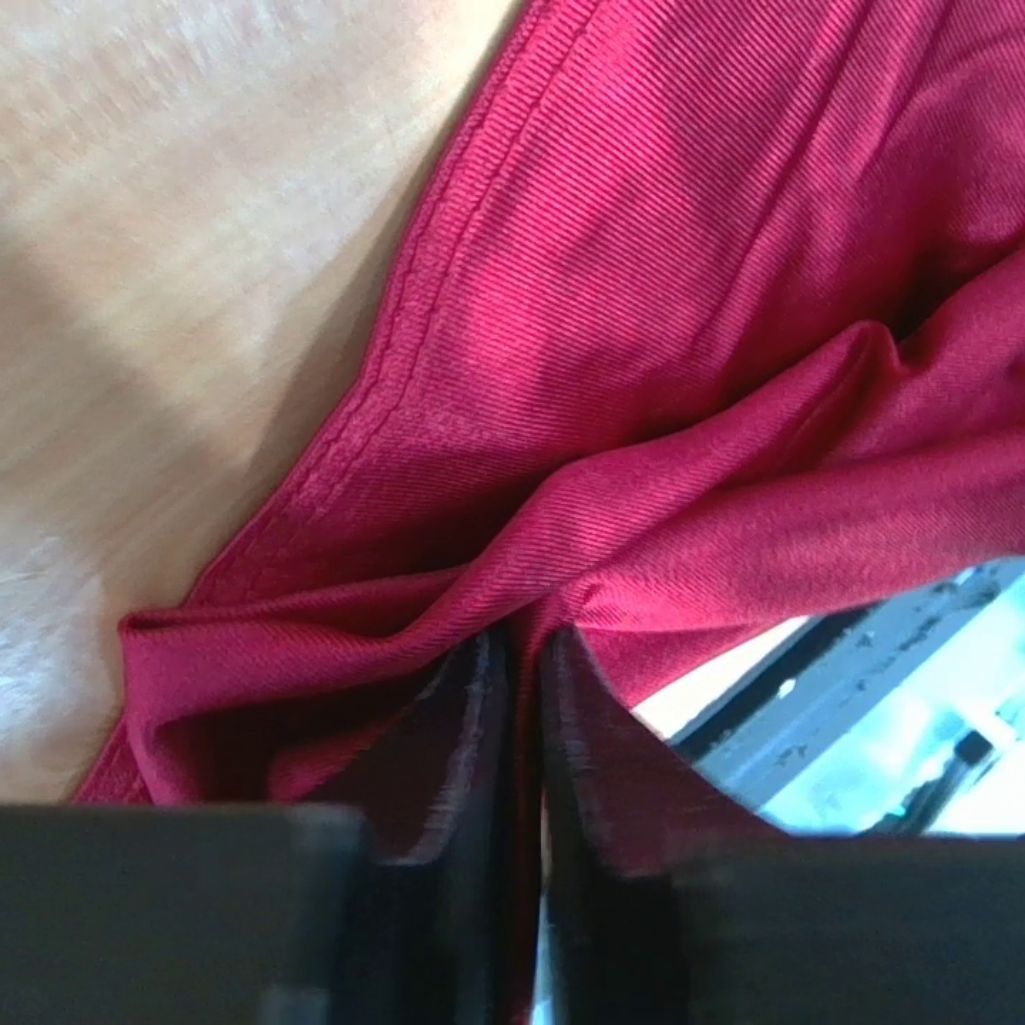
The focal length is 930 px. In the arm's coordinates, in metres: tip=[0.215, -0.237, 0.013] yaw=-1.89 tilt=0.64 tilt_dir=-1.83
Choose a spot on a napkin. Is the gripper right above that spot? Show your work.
Napkin: at (718, 321)
Where the gripper would land: (498, 610)
Error right in the picture: about 0.034 m
Error up in the picture: about 0.046 m
Picture right, in the arm's axes = (cos(yaw), sin(yaw)) = (cos(-1.89), sin(-1.89)) = (-0.314, -0.949)
Picture up, in the arm's axes = (-sin(yaw), cos(yaw)) = (0.949, -0.314)
Move = error right * picture right + error up * picture up = 0.034 * (-0.314, -0.949) + 0.046 * (0.949, -0.314) = (0.033, -0.047) m
New position = tip + move = (0.215, -0.237) + (0.033, -0.047) = (0.248, -0.284) m
Length of the move = sqrt(0.033^2 + (-0.047)^2) = 0.057 m
Lined up (within 0.02 m)? 0.057 >= 0.02, so no
